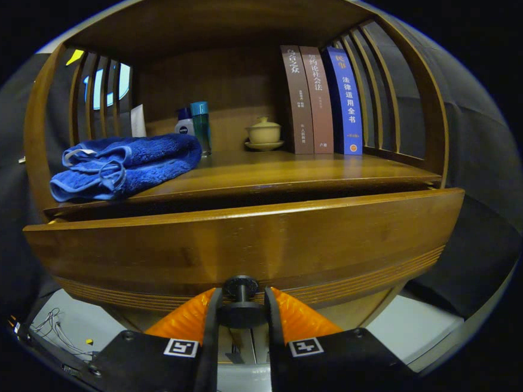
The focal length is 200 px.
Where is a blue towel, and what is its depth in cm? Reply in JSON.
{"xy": [141, 170], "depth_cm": 17.4}
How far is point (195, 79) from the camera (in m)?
0.373
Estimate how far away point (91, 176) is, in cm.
15.2
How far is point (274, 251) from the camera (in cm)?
12.7
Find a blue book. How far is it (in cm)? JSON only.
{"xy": [340, 77], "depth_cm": 23.2}
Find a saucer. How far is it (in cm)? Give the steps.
Pixel: (268, 146)
Opposite edges: (246, 146), (281, 145)
Size in pixels = √((281 − 246)² + (146 − 145)²) = 35 px
Actual size ≈ 7.1 cm
Distance = focal length × actual size ÷ size in pixels = 200 × 7.1 ÷ 35 = 40.6 cm
